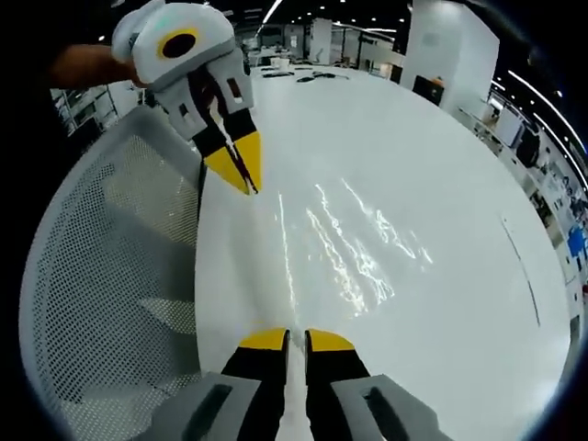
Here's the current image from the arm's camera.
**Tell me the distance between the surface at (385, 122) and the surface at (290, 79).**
around 53.9 centimetres

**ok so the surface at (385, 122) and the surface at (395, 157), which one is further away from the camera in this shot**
the surface at (385, 122)

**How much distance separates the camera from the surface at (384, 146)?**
around 34.8 centimetres

